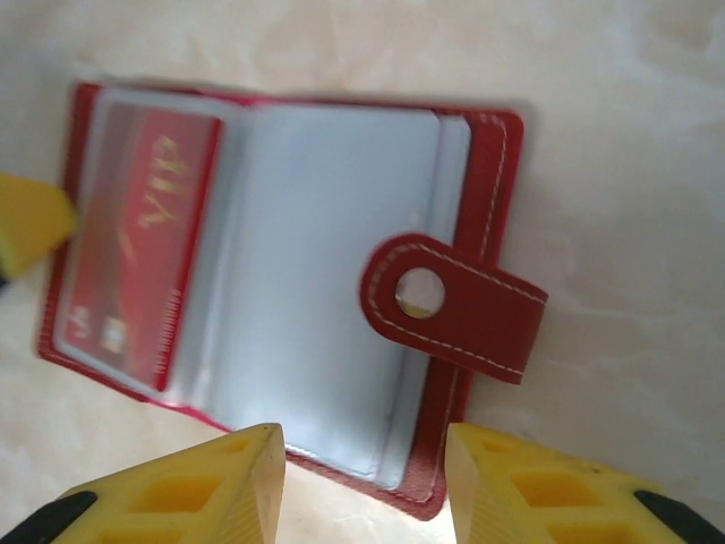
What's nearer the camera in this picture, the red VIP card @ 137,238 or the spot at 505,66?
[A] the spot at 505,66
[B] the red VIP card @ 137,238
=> A
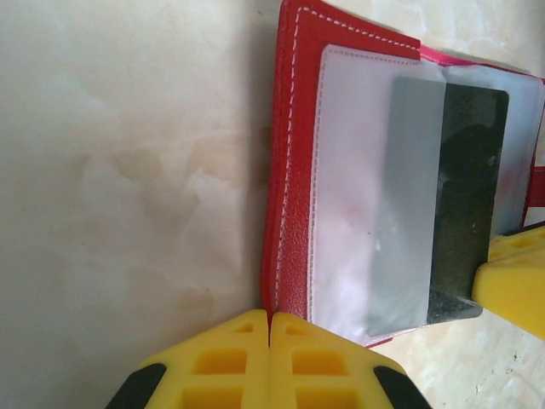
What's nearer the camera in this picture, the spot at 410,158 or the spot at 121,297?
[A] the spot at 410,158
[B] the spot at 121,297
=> B
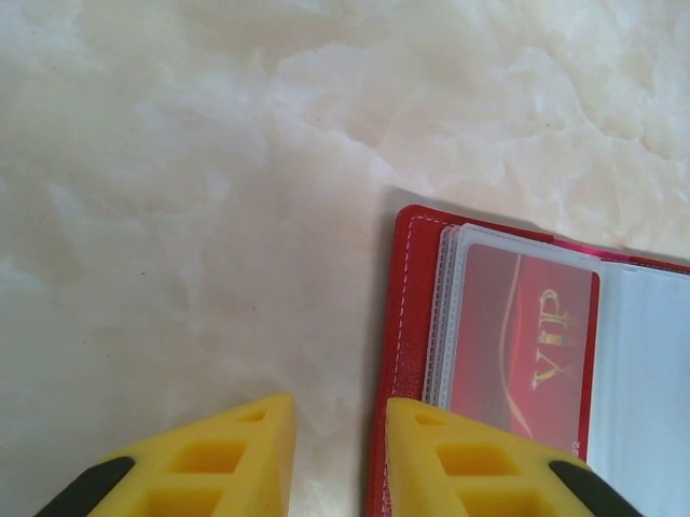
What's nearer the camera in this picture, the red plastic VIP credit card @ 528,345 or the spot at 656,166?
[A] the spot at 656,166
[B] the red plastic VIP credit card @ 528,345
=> B
